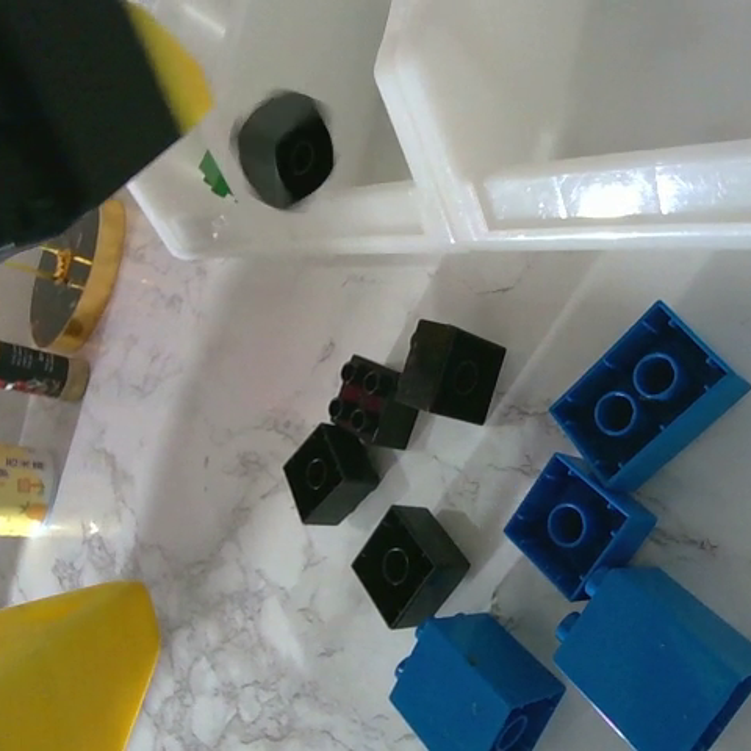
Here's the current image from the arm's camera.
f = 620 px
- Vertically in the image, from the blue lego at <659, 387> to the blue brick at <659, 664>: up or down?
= down
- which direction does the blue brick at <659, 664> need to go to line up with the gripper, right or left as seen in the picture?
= left
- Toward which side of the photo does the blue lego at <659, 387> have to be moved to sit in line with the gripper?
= left
